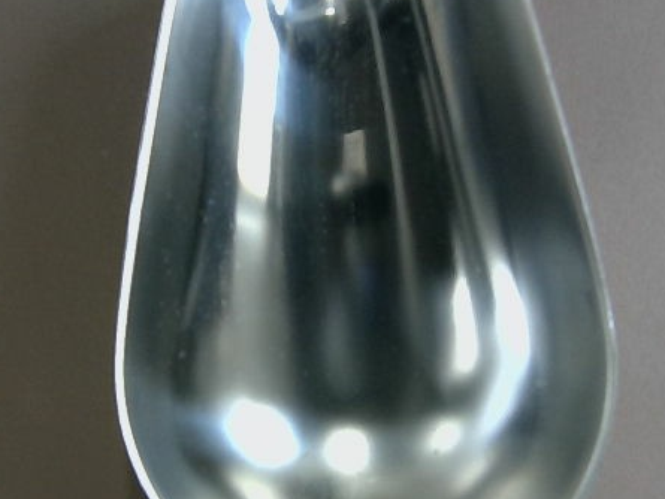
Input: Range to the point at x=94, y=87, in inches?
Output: 6.2 in.
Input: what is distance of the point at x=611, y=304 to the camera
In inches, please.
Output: 7.0 in.
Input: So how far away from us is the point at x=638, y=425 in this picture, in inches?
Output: 7.1 in.
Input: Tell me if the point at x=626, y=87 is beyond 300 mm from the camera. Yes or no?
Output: No.
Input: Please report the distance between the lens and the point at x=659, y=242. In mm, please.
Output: 177 mm.
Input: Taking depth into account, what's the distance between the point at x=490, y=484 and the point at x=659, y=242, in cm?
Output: 7.8 cm.
